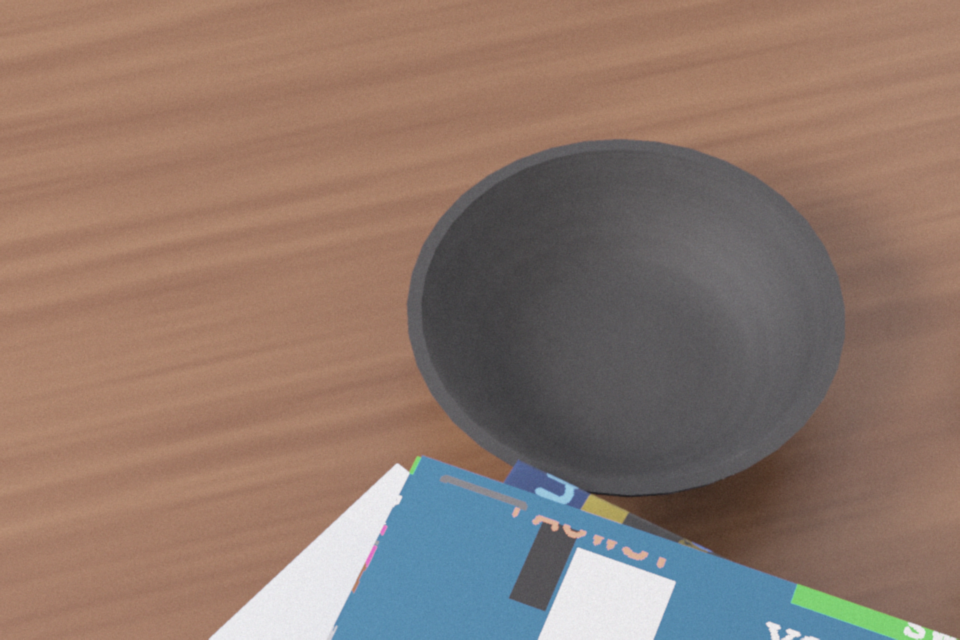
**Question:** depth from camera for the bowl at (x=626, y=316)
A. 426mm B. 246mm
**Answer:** A

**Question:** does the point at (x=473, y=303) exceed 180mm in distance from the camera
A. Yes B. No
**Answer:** A

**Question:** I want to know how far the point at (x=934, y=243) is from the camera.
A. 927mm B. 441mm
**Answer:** B

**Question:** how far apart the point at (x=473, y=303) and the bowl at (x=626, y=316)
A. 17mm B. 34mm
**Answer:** B

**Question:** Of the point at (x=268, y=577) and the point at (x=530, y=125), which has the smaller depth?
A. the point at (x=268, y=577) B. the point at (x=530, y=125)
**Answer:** A

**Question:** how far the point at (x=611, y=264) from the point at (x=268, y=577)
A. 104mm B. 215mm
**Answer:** A

